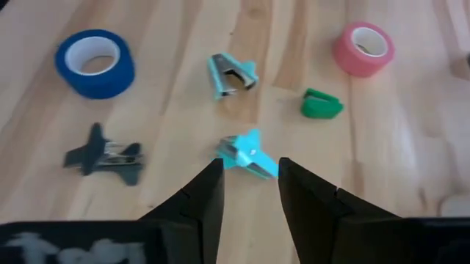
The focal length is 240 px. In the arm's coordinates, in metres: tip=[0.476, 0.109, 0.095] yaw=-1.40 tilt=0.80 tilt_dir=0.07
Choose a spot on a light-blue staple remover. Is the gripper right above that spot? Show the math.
Light-blue staple remover: at (247, 155)
Spot straight below the gripper: (234, 205)
Error right in the picture ≈ 0.006 m
Error up in the picture ≈ 0.031 m
Picture right, in the arm's axes = (cos(yaw), sin(yaw)) = (cos(-1.40), sin(-1.40)) = (0.170, -0.985)
Picture up, in the arm's axes = (-sin(yaw), cos(yaw)) = (0.985, 0.170)
Move = error right × picture right + error up × picture up = 0.006 × (0.170, -0.985) + 0.031 × (0.985, 0.170) = (0.032, -0.001) m
Target = tip + move = (0.476, 0.109) + (0.032, -0.001) = (0.508, 0.108) m
Distance to move = √(0.032² + (-0.001)²) = 0.032 m
Lined up (within 0.02 m)? 0.032 ≥ 0.02, so no
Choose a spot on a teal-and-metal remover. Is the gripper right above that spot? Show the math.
Teal-and-metal remover: at (233, 71)
Spot straight below the gripper: (234, 205)
Error right in the picture ≈ -0.004 m
Error up in the picture ≈ 0.125 m
Picture right, in the arm's axes = (cos(yaw), sin(yaw)) = (cos(-1.40), sin(-1.40)) = (0.170, -0.985)
Picture up, in the arm's axes = (-sin(yaw), cos(yaw)) = (0.985, 0.170)
Move = error right × picture right + error up × picture up = -0.004 × (0.170, -0.985) + 0.125 × (0.985, 0.170) = (0.122, 0.025) m
Target = tip + move = (0.476, 0.109) + (0.122, 0.025) = (0.598, 0.134) m
Distance to move = √(0.122² + 0.025²) = 0.125 m
Lined up (within 0.02 m)? 0.125 ≥ 0.02, so no
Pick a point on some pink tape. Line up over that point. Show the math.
Pink tape: at (363, 48)
Spot straight below the gripper: (234, 205)
Error right in the picture ≈ 0.151 m
Error up in the picture ≈ 0.176 m
Picture right, in the arm's axes = (cos(yaw), sin(yaw)) = (cos(-1.40), sin(-1.40)) = (0.170, -0.985)
Picture up, in the arm's axes = (-sin(yaw), cos(yaw)) = (0.985, 0.170)
Move = error right × picture right + error up × picture up = 0.151 × (0.170, -0.985) + 0.176 × (0.985, 0.170) = (0.199, -0.119) m
Target = tip + move = (0.476, 0.109) + (0.199, -0.119) = (0.675, -0.010) m
Distance to move = √(0.199² + (-0.119)²) = 0.232 m
Lined up before the move (within 0.02 m)? 0.232 ≥ 0.02, so no
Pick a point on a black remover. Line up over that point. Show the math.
Black remover: at (102, 158)
Spot straight below the gripper: (234, 205)
Error right in the picture ≈ -0.095 m
Error up in the picture ≈ 0.021 m
Picture right, in the arm's axes = (cos(yaw), sin(yaw)) = (cos(-1.40), sin(-1.40)) = (0.170, -0.985)
Picture up, in the arm's axes = (-sin(yaw), cos(yaw)) = (0.985, 0.170)
Move = error right × picture right + error up × picture up = -0.095 × (0.170, -0.985) + 0.021 × (0.985, 0.170) = (0.005, 0.097) m
Target = tip + move = (0.476, 0.109) + (0.005, 0.097) = (0.481, 0.206) m
Distance to move = √(0.005² + 0.097²) = 0.097 m
Lined up before the move (within 0.02 m)? 0.097 ≥ 0.02, so no
